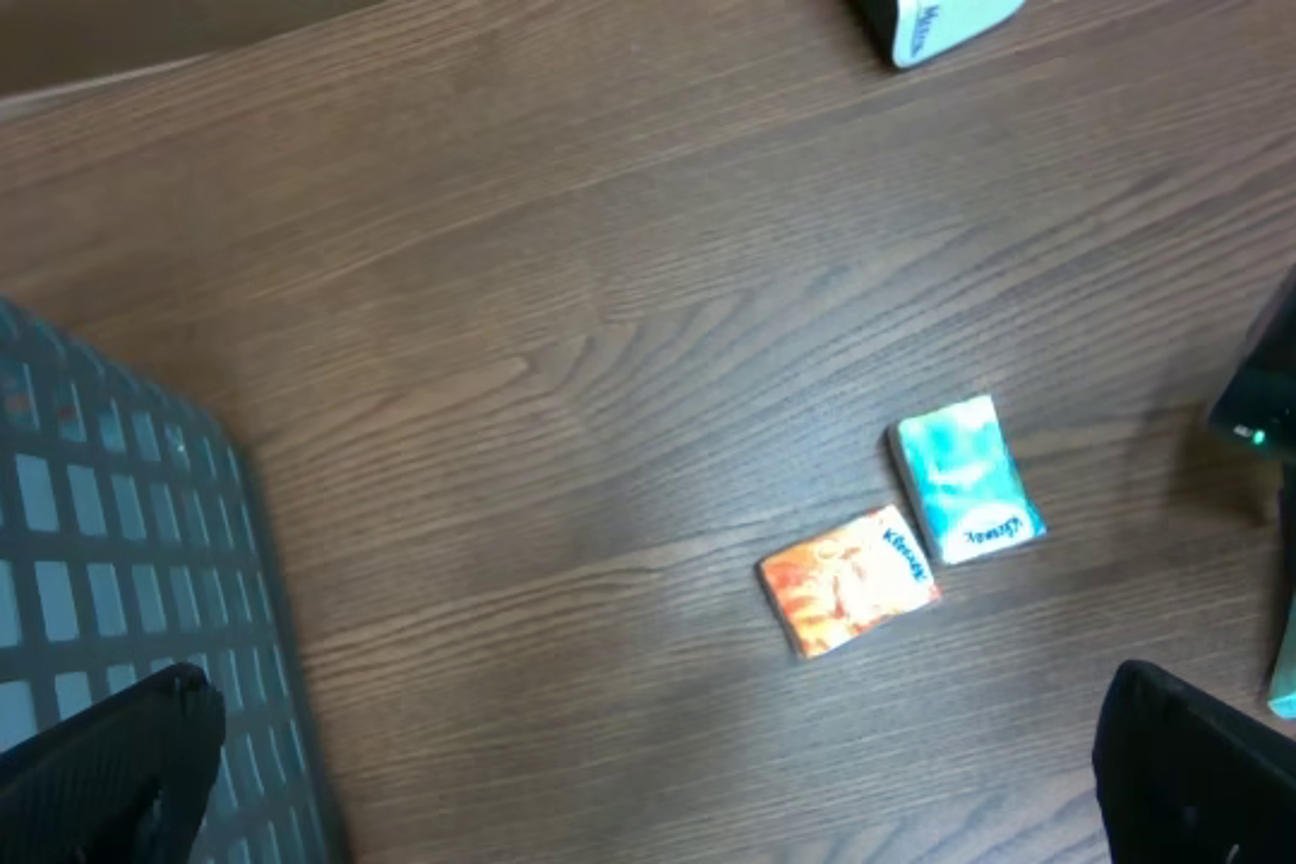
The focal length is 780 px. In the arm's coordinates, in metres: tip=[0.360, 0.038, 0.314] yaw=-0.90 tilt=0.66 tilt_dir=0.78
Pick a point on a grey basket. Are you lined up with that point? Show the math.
Grey basket: at (68, 565)
Going straight down, the gripper lands at: (683, 618)
Error right in the image ≈ -0.197 m
Error up in the image ≈ 0.020 m
Image right, in the arm's axes = (cos(yaw), sin(yaw)) = (cos(-0.90), sin(-0.90)) = (0.622, -0.783)
Image up, in the arm's axes = (-sin(yaw), cos(yaw)) = (0.783, 0.622)
Move = error right × image right + error up × image up = -0.197 × (0.622, -0.783) + 0.020 × (0.783, 0.622) = (-0.107, 0.167) m
Goal = tip + move = (0.360, 0.038) + (-0.107, 0.167) = (0.253, 0.205) m
Length of the move = √((-0.107)² + 0.167²) = 0.198 m
Lined up (within 0.02 m)? 0.198 ≥ 0.02, so no
